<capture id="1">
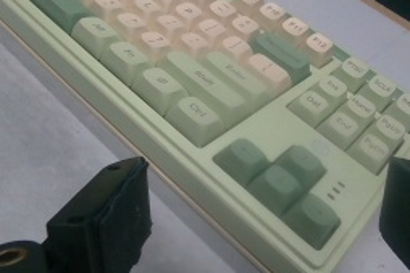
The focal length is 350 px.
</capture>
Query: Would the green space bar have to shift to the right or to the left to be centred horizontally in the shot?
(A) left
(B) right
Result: B
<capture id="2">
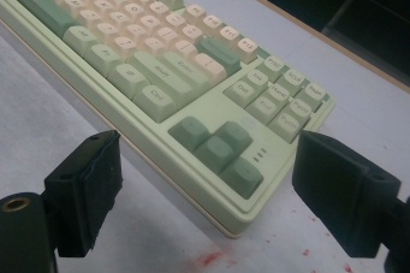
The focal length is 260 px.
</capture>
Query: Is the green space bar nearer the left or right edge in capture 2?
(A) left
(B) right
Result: A
